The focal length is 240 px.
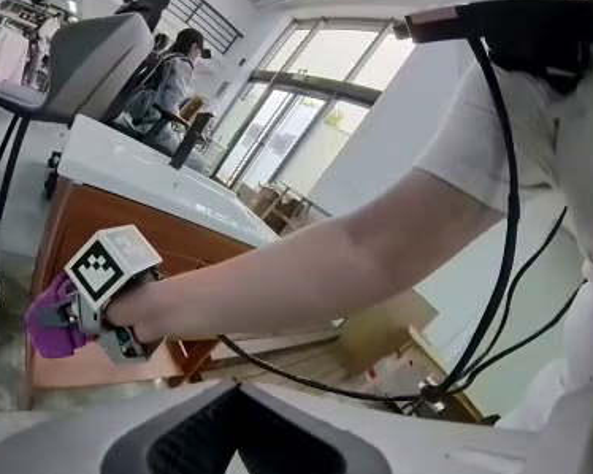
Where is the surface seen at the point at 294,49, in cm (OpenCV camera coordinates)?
(14.7, -406.2, 468.0)

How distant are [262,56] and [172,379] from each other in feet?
20.874

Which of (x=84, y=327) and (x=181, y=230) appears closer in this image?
(x=84, y=327)

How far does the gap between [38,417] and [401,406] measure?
2.765 m

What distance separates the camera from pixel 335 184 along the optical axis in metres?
3.186

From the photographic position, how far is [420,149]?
277.7 cm

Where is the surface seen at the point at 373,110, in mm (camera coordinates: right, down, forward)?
(1095, -1722, 3199)

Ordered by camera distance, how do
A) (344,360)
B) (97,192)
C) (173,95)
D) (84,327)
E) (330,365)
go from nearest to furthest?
(84,327)
(97,192)
(173,95)
(330,365)
(344,360)

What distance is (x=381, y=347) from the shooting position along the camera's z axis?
237.7cm

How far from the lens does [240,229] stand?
52.1cm

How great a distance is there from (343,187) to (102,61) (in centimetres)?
285.7

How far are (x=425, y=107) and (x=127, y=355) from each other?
369.9cm

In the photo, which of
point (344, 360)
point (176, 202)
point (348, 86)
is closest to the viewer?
point (176, 202)

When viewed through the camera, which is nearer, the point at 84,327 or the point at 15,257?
the point at 84,327

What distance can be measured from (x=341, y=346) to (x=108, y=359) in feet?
7.733

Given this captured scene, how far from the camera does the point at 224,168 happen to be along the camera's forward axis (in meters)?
4.794

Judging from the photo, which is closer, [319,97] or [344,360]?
[344,360]

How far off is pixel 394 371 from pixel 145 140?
2517 millimetres

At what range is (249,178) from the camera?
4408mm

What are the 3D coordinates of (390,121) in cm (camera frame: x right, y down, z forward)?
(125.5, -148.9, 304.1)

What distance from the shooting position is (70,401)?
1.478 feet

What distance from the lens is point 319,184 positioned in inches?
129.79

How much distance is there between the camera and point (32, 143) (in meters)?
0.994
